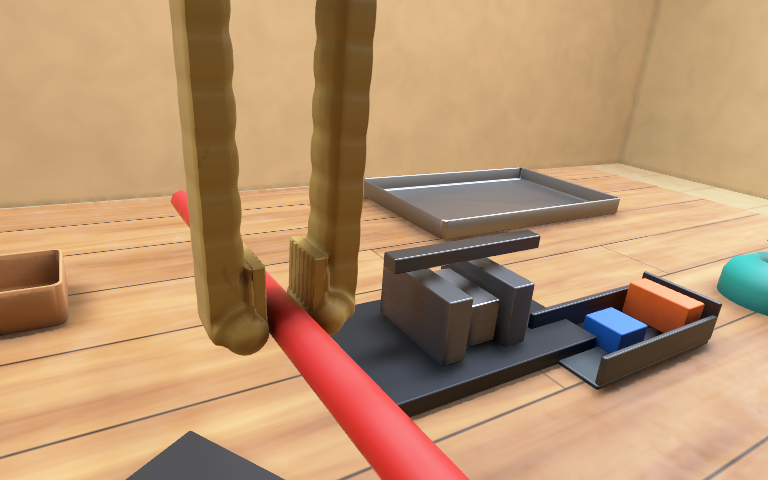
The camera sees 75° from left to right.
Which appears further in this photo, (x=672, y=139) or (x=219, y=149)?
(x=672, y=139)

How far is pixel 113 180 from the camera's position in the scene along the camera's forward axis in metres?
3.451

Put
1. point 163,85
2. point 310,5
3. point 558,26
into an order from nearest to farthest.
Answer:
1. point 163,85
2. point 310,5
3. point 558,26

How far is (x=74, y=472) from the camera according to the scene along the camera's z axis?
1.084ft

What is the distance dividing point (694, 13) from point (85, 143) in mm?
5969

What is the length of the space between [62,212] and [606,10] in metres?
5.878

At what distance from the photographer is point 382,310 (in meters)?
0.521

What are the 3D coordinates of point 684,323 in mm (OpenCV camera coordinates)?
(316, 88, 527)

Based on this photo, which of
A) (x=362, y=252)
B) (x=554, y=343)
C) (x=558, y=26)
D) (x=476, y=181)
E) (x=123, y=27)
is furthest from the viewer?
(x=558, y=26)

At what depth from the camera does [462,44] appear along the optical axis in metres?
4.538

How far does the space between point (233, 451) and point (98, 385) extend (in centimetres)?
14.3

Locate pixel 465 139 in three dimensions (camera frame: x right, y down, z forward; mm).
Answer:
(802, -989, 4931)

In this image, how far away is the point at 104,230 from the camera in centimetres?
73.3

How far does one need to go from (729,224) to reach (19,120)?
11.985 ft

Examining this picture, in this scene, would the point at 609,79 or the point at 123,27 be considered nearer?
the point at 123,27

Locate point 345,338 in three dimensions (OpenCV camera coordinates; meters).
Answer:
(-0.036, 0.093, 0.474)

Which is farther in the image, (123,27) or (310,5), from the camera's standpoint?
(310,5)

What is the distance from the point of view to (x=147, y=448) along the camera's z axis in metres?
0.354

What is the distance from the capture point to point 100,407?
389mm

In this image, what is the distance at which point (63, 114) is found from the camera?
10.423 ft

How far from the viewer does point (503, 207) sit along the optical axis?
38.78 inches

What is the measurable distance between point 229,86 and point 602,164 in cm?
665.1

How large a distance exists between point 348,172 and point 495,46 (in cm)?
496.9
